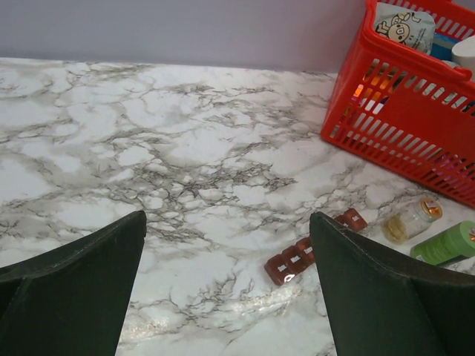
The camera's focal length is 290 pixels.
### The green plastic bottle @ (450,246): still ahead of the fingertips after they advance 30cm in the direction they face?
no

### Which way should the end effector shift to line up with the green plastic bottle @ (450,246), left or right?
Right, that's it.

